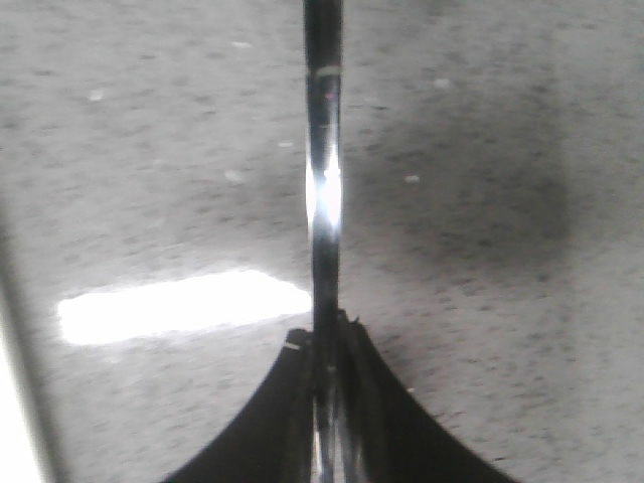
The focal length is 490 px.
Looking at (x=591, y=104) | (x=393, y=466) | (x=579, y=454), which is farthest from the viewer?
(x=579, y=454)

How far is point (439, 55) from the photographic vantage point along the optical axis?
0.599 feet

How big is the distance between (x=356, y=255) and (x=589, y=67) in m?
0.11

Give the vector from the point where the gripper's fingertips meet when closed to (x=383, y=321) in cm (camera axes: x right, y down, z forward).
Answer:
(2.3, 0.5, 8.2)

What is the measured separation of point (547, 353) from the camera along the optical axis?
19.9cm

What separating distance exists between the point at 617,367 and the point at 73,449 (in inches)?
8.82

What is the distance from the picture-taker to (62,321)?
200mm

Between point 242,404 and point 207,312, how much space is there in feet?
0.13

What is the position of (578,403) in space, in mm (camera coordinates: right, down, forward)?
(104, 70, 202)

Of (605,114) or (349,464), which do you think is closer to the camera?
(349,464)

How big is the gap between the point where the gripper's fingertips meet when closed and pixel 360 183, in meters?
0.09

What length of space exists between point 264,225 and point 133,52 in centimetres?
8.0

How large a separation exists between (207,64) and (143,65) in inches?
0.94

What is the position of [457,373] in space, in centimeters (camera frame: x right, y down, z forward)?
(5.6, 5.8, 20.1)

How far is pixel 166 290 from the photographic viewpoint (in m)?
0.20

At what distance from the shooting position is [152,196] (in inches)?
7.57

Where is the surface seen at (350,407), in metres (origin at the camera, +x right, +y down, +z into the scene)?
(0.005, 0.028, 0.080)

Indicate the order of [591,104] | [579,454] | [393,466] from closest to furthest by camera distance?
[393,466] < [591,104] < [579,454]

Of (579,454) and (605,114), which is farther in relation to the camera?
(579,454)

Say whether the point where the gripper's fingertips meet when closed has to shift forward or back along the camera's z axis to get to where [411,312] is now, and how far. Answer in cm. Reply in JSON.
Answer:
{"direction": "forward", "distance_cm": 8.1}

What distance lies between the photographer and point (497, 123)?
7.32 inches

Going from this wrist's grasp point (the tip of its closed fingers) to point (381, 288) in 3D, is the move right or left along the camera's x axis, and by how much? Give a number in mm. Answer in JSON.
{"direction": "right", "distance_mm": 22}

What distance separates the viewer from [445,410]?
20.3 cm

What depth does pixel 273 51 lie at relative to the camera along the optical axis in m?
0.18

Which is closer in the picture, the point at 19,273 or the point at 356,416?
the point at 356,416

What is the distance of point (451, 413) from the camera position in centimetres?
20.3

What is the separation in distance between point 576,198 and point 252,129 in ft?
0.41
